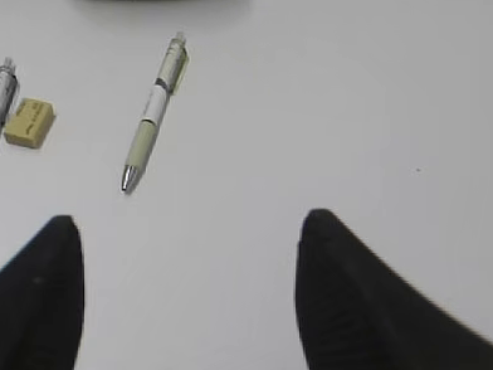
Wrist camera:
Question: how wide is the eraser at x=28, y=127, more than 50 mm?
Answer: no

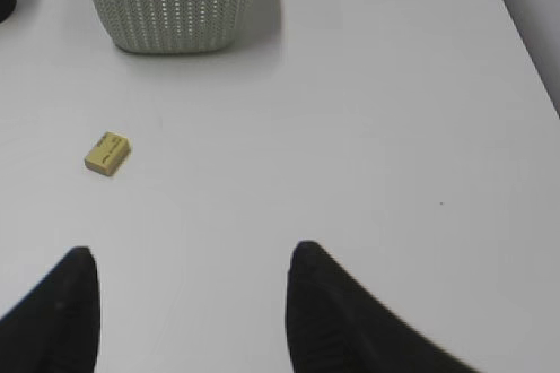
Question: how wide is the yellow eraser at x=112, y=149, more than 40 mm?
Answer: no

